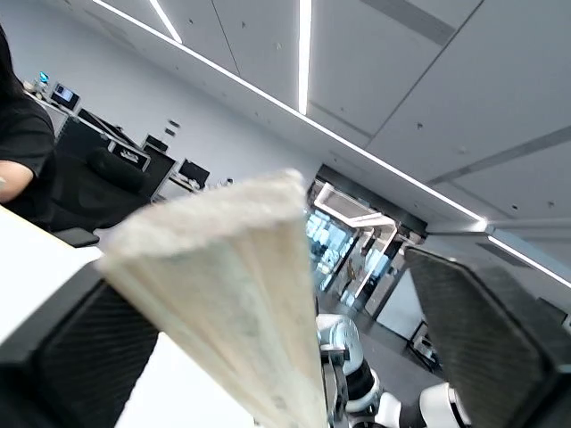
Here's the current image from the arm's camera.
the surface at x=39, y=249 z-depth = 58.6 cm
viewer distance to the surface at x=279, y=389 = 9.8 cm
the surface at x=279, y=389 ↔ the surface at x=355, y=412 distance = 34.6 cm
closer: the surface at x=520, y=33 or the surface at x=305, y=407 = the surface at x=305, y=407
depth to the surface at x=26, y=143 = 79.1 cm
